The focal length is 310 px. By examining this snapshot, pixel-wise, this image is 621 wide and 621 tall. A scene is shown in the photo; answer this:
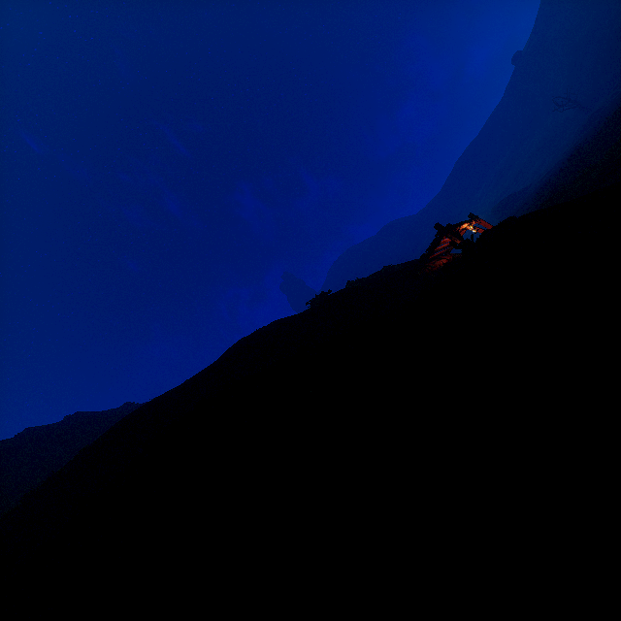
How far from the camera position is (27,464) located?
2312 cm

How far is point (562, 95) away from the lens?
2413 inches

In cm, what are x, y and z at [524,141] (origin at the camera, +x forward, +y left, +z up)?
(7656, -5276, 4175)

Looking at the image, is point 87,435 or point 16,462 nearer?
point 16,462

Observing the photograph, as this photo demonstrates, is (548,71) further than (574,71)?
Yes

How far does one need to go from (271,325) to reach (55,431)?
2635cm

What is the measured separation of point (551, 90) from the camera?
2606 inches

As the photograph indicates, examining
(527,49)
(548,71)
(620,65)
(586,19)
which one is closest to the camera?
(620,65)

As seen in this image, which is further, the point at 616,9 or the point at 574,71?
the point at 574,71

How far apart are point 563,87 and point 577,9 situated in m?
13.4

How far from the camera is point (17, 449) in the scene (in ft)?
81.4

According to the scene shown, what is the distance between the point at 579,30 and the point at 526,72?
20.2m

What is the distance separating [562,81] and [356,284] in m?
75.1

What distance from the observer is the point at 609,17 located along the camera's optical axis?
161 ft

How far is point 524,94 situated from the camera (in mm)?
78000

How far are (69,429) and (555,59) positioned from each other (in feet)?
329

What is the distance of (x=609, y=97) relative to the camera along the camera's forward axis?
140ft

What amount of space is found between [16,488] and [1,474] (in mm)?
2562

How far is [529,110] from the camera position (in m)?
76.6

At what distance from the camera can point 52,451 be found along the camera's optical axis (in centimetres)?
2473

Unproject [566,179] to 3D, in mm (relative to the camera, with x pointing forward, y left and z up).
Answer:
(25531, -21023, 10731)

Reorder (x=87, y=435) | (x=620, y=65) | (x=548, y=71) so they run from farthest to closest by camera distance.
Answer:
(x=548, y=71) > (x=620, y=65) > (x=87, y=435)

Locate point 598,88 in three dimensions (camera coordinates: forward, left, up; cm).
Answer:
(4991, -4624, 3564)
